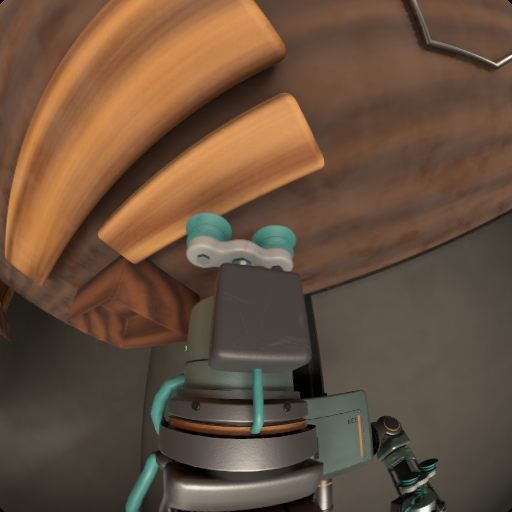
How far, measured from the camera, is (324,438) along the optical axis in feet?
1.310

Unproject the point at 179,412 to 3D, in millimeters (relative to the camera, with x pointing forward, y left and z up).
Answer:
(61, 28, -57)

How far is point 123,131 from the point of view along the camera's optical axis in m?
0.102

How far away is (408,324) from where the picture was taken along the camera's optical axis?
1285mm

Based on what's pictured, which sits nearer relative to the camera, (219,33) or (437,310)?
(219,33)

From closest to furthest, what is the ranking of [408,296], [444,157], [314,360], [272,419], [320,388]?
[272,419]
[444,157]
[320,388]
[314,360]
[408,296]

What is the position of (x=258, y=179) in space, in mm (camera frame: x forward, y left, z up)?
(146, -2, 54)

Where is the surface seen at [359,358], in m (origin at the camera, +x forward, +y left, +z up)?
(1.360, -0.771, -0.764)

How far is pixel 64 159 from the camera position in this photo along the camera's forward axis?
10.6 centimetres

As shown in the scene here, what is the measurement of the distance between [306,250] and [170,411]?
20.6cm

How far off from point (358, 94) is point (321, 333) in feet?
5.801

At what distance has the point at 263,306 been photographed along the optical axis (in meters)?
0.069

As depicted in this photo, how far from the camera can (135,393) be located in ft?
6.486

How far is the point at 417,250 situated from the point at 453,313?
1.582 metres

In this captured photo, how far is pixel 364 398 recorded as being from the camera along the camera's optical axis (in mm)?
491

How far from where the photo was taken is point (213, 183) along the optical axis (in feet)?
0.482

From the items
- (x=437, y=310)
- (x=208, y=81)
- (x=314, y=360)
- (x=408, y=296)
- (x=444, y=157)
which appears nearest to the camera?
(x=208, y=81)

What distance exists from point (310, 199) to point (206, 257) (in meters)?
0.109

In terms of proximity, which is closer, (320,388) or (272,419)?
(272,419)

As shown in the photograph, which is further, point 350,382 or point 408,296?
point 408,296

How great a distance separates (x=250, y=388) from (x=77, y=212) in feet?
0.648

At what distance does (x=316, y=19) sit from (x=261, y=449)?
21.0 cm

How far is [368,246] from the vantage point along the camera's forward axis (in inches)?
9.21
